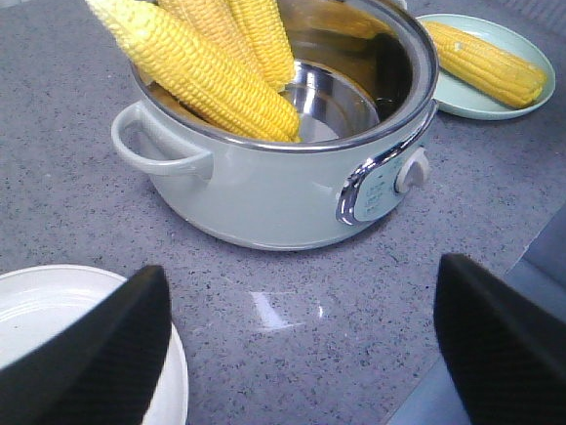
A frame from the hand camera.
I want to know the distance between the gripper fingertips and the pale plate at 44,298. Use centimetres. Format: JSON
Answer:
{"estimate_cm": 30.1}
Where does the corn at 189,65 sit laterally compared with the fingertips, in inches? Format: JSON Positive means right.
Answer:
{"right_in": -2.7}
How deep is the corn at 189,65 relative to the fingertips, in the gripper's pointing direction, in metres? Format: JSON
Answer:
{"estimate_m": 0.226}
